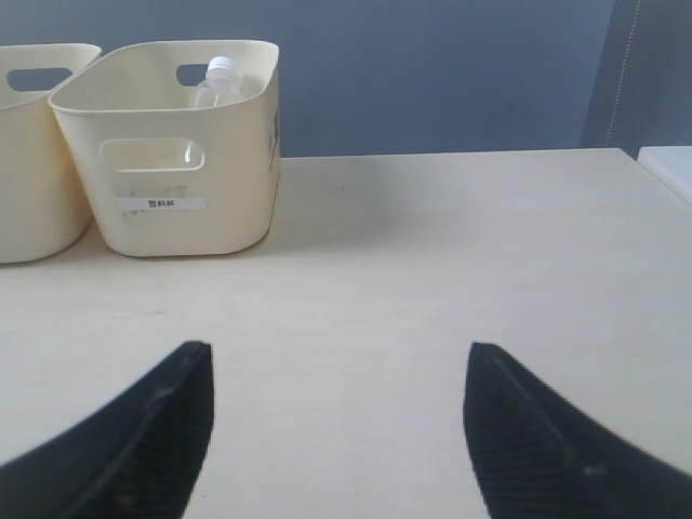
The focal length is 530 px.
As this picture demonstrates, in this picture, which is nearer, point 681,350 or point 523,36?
point 681,350

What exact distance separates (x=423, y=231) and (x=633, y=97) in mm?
587

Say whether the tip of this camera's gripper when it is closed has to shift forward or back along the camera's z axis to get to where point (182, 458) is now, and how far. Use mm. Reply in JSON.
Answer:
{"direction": "back", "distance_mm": 21}

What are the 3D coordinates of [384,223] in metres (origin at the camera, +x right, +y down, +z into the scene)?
(0.040, -0.014, 0.529)

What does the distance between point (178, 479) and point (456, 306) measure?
1.117 ft

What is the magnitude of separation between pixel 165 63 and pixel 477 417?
59.9cm

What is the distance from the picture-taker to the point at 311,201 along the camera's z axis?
56.9cm

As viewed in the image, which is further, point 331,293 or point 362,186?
point 362,186

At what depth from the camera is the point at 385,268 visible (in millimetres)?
461

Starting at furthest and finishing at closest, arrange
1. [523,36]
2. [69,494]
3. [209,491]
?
[523,36] > [209,491] > [69,494]

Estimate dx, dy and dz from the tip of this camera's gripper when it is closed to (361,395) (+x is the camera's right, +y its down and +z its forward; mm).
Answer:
(12, 70, 224)

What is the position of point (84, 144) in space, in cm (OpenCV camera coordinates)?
(-20.2, -7.2, 41.9)

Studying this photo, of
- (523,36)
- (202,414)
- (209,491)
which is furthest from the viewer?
(523,36)

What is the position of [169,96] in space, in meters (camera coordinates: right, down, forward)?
(-0.204, -0.163, 0.625)

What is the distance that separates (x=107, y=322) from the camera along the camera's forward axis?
0.412 meters

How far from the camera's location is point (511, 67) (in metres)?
0.888

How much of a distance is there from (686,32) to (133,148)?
0.813m

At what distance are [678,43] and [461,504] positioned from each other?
833mm

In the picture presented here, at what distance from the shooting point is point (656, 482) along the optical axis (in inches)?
2.66

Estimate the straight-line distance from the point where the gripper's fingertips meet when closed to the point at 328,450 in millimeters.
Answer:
212

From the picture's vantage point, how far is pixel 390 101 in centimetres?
92.9

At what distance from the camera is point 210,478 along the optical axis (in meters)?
0.298

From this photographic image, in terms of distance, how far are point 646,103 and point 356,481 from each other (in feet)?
2.772

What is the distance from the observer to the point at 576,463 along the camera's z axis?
0.073 m

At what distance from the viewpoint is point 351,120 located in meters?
0.951

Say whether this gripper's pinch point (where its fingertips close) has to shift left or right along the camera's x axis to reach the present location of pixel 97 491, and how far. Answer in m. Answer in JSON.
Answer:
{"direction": "left", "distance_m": 0.030}
